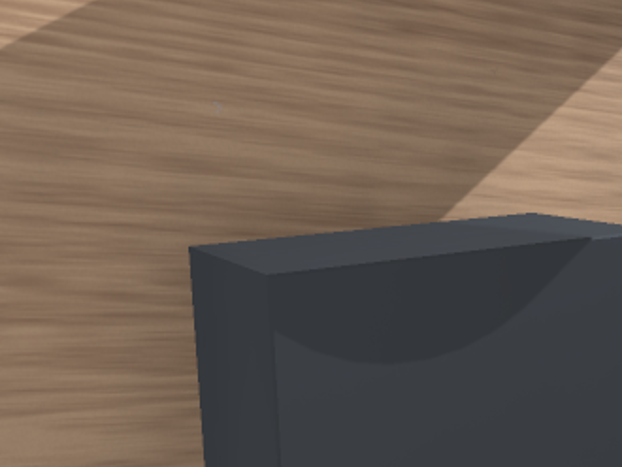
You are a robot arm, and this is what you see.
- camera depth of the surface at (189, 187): 8.4 in
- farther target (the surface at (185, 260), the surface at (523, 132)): the surface at (523, 132)
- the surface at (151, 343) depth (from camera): 8.4 in
